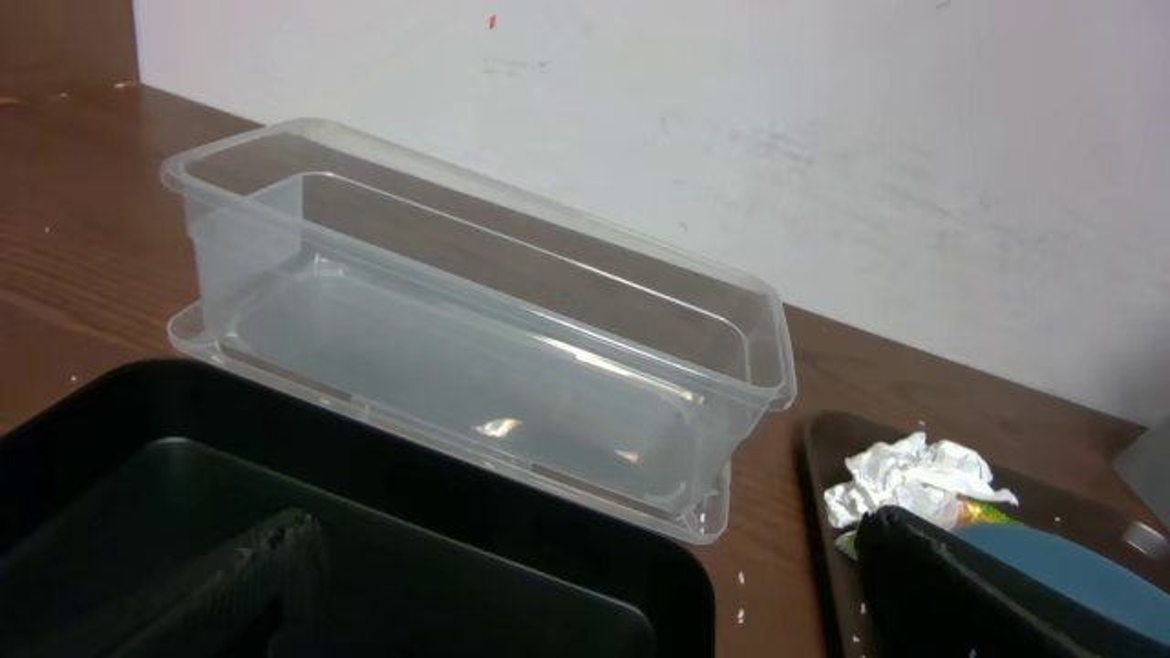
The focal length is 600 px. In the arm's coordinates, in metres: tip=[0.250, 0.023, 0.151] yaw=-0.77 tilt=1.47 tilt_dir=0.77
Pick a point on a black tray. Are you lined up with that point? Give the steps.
Black tray: pixel (176, 450)
Going straight down, the gripper lands: below the picture
Offset right in the picture ~ -0.146 m
Offset up in the picture ~ 0.137 m
Picture right, in the arm's axes = (cos(yaw), sin(yaw)) = (cos(-0.77), sin(-0.77)) = (0.718, -0.696)
Picture up, in the arm's axes = (-sin(yaw), cos(yaw)) = (0.696, 0.718)
Move = offset right * picture right + offset up * picture up = -0.146 * (0.718, -0.696) + 0.137 * (0.696, 0.718) = (-0.009, 0.200) m
Target = tip + move = (0.250, 0.023) + (-0.009, 0.200) = (0.241, 0.223) m
Distance to move = sqrt((-0.009)**2 + 0.200**2) = 0.200 m
Lined up (within 0.02 m)? 0.200 >= 0.02, so no
